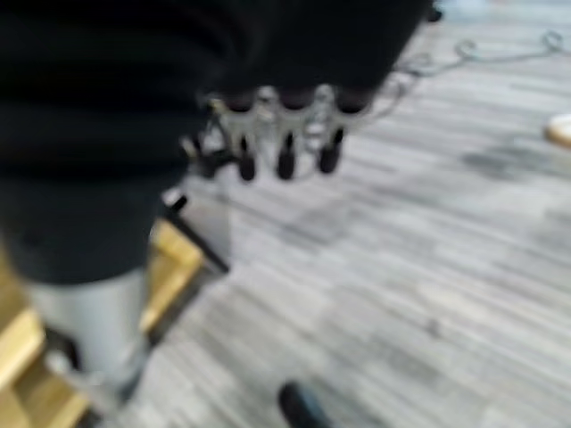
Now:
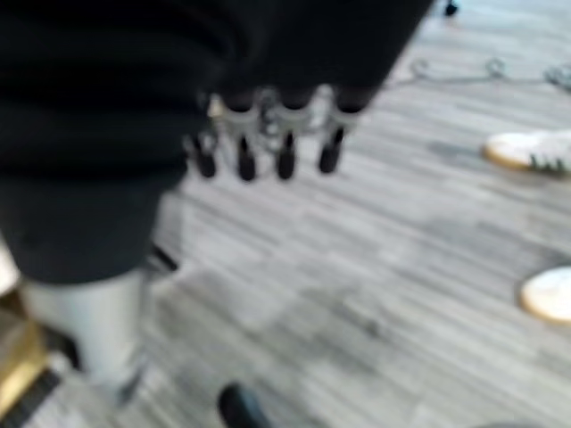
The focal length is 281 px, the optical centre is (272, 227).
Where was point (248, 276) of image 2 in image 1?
[298, 277]
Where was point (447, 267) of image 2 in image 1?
[513, 263]
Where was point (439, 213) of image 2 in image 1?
[500, 204]
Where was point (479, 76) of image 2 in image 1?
[535, 52]
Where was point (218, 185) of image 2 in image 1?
[260, 187]
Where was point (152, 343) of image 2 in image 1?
[211, 342]
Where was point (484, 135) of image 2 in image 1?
[547, 116]
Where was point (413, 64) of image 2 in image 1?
[458, 46]
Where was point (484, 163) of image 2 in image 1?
[548, 147]
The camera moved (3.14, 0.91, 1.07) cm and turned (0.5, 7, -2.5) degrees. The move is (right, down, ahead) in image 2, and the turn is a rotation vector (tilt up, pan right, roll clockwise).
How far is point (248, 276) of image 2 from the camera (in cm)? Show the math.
Same point in image 1: (298, 277)
Lens distortion: small
With the camera's turn undone = (298, 277) rotated by (-0.5, -7, 2.5) degrees = (261, 280)
Parallax in x = 261 - 248 = 13 px
Pixels from centre = 261 - 272 = -11 px
Depth = (focal length · move right - pixels from centre · move ahead) / parallax = (281 · 3.14 - (-11) · 1.07) / 13 = (882.34 - (-11.77)) / 13 = 894.11 / 13 = 68.8 cm
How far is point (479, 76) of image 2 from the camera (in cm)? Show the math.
Same point in image 1: (535, 52)
Lens distortion: small
With the camera's turn undone = (535, 52) rotated by (-0.5, -7, 2.5) degrees = (482, 82)
Parallax in y = 82 - 76 = 6 px, too small to triangulate
Depth by eye ≈ 109.8 cm
